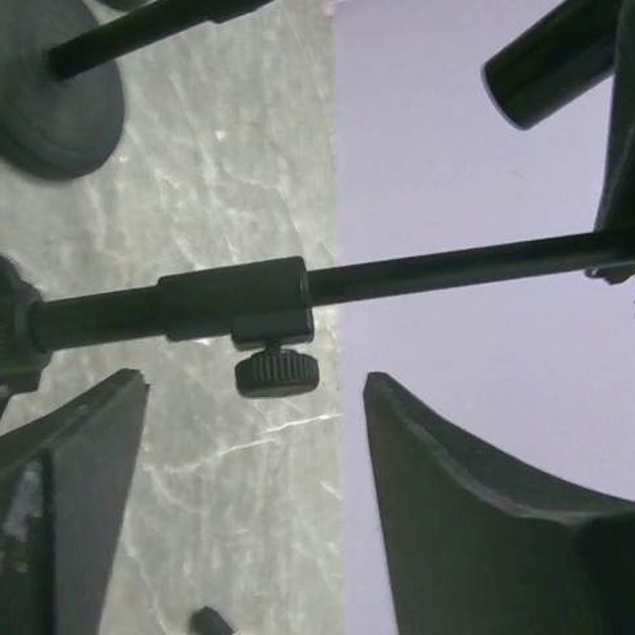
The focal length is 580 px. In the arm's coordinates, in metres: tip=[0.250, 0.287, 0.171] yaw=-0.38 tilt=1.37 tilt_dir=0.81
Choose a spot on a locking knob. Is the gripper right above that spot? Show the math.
Locking knob: at (279, 371)
Where the gripper would land: (250, 386)
Gap right in the picture: about -0.003 m
Gap up in the picture: about 0.002 m
Picture right, in the arm's axes = (cos(yaw), sin(yaw)) = (cos(-0.38), sin(-0.38)) = (0.929, -0.371)
Picture up, in the arm's axes = (-sin(yaw), cos(yaw)) = (0.371, 0.929)
Move = gap right * picture right + gap up * picture up = -0.003 * (0.929, -0.371) + 0.002 * (0.371, 0.929) = (-0.002, 0.003) m
Goal = tip + move = (0.250, 0.287) + (-0.002, 0.003) = (0.248, 0.290) m
Distance to move = sqrt((-0.002)^2 + 0.003^2) = 0.004 m
Lined up (within 0.02 m)? 0.004 < 0.02, so yes
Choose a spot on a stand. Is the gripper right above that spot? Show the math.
Stand: at (33, 80)
Where the gripper would land: (250, 386)
Gap right in the picture: about 0.028 m (measured parallel to the ground, though from here the point appears left of the landing spot)
Gap up in the picture: about 0.166 m
Picture right, in the arm's axes = (cos(yaw), sin(yaw)) = (cos(-0.38), sin(-0.38)) = (0.929, -0.371)
Picture up, in the arm's axes = (-sin(yaw), cos(yaw)) = (0.371, 0.929)
Move = gap right * picture right + gap up * picture up = 0.028 * (0.929, -0.371) + 0.166 * (0.371, 0.929) = (0.088, 0.144) m
Goal = tip + move = (0.250, 0.287) + (0.088, 0.144) = (0.338, 0.431) m
Distance to move = sqrt(0.088^2 + 0.144^2) = 0.169 m
Lined up (within 0.02 m)? 0.169 >= 0.02, so no
